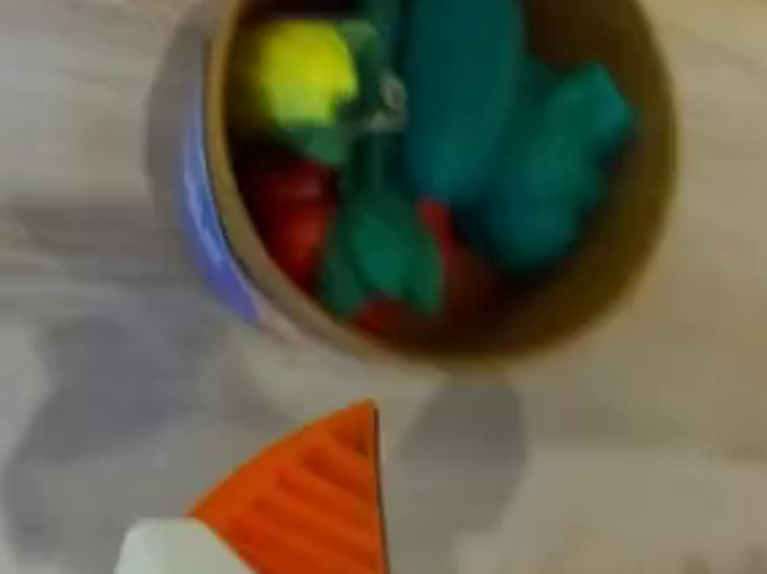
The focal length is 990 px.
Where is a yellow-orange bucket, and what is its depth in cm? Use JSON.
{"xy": [234, 209], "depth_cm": 23.9}
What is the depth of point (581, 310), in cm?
29.3
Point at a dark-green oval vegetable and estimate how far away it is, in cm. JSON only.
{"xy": [467, 33], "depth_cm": 26.8}
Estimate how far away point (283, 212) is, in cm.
28.1
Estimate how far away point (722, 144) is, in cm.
42.1
